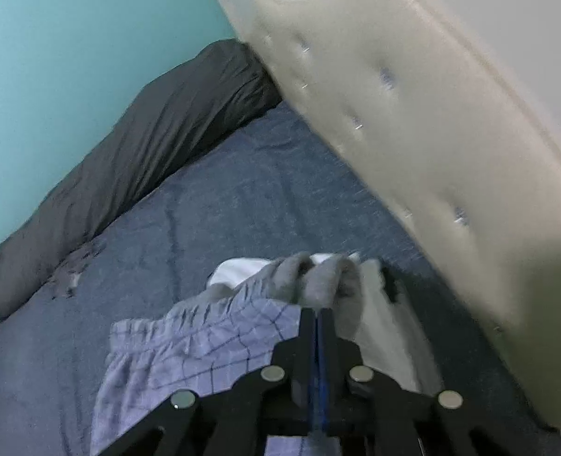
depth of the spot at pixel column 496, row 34 8.5 centimetres
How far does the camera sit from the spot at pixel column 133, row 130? 71.0 centimetres
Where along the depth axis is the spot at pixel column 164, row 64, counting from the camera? 83.2 centimetres
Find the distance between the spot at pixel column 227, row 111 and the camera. 66.5 centimetres
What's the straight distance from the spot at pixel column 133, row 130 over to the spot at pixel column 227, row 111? 29.4 centimetres
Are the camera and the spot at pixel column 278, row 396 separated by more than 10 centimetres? Nope
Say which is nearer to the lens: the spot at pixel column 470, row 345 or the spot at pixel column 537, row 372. The spot at pixel column 537, row 372
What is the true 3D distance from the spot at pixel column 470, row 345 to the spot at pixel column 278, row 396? 27.6 centimetres
